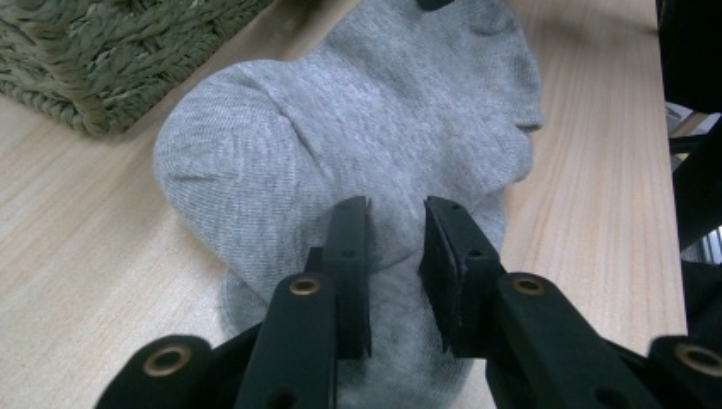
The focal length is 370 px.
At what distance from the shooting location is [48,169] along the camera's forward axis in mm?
107

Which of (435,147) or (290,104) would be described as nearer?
(290,104)

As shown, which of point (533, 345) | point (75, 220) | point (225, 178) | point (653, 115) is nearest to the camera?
point (533, 345)

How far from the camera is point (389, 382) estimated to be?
8.0cm

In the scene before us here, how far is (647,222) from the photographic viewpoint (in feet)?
0.492

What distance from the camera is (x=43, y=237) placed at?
98mm

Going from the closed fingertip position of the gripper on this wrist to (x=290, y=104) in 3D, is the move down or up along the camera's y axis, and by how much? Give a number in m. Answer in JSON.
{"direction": "up", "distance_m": 0.033}

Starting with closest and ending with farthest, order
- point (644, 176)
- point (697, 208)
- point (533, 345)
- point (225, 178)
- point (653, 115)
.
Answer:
point (533, 345)
point (225, 178)
point (644, 176)
point (653, 115)
point (697, 208)

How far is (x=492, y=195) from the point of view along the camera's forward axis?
0.395 ft

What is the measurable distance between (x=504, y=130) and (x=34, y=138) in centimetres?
15.3

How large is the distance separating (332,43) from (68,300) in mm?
110

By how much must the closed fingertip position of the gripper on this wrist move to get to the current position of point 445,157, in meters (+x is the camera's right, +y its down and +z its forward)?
(0.016, -0.021, 0.004)

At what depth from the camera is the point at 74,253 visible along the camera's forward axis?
9.8cm

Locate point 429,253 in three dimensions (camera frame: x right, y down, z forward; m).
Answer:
(0.017, 0.012, 0.088)

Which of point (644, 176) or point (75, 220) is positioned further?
point (644, 176)

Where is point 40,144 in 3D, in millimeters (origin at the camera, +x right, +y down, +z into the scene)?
(-97, -18, 110)

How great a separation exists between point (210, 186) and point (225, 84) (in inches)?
1.12

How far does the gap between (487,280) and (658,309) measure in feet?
0.340

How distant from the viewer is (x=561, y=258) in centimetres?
13.2

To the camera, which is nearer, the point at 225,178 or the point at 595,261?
the point at 225,178

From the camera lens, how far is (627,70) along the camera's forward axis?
206 millimetres

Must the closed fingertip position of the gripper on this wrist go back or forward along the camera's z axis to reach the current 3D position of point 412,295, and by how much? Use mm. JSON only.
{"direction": "back", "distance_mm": 21}

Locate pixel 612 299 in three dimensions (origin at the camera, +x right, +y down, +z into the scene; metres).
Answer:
(0.088, 0.033, 0.128)

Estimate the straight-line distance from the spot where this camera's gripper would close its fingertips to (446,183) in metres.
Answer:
0.020

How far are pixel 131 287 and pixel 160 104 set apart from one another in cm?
6.4

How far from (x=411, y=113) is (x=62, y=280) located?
0.111m

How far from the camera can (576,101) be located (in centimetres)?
18.1
